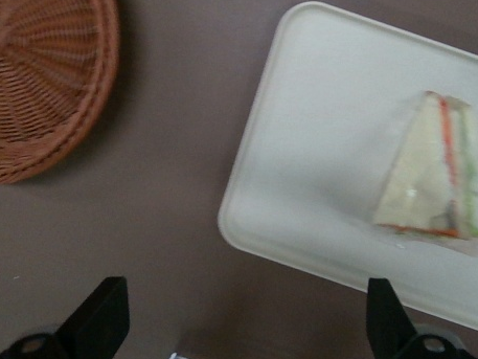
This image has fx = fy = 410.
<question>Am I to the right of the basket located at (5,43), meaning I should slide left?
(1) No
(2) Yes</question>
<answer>(2) Yes</answer>
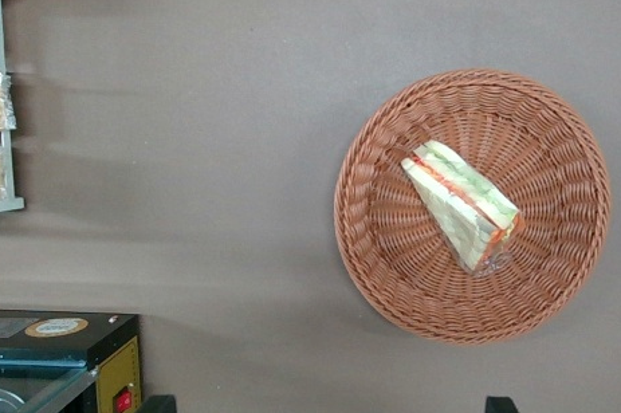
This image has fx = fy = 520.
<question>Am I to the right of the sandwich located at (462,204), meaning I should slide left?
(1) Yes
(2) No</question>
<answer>(2) No</answer>
